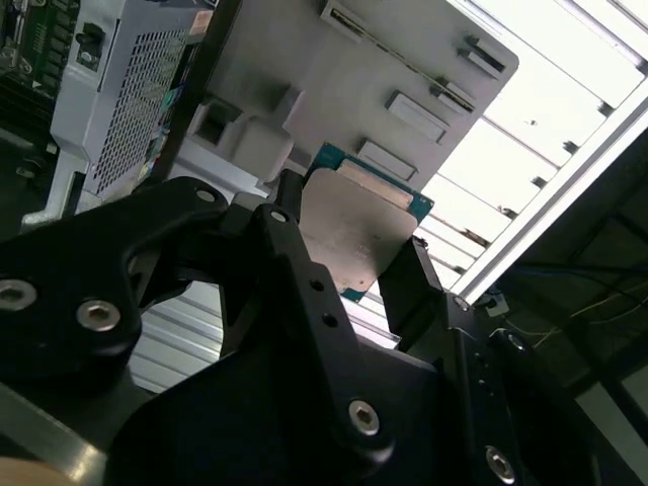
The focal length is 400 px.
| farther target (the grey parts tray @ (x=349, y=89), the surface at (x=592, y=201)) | the surface at (x=592, y=201) |
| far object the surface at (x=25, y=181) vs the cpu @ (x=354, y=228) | the surface at (x=25, y=181) |
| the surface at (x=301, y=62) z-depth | 0.331m |
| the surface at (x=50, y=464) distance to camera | 0.048m |
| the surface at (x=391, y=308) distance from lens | 0.140m |
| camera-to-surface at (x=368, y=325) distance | 0.481m |
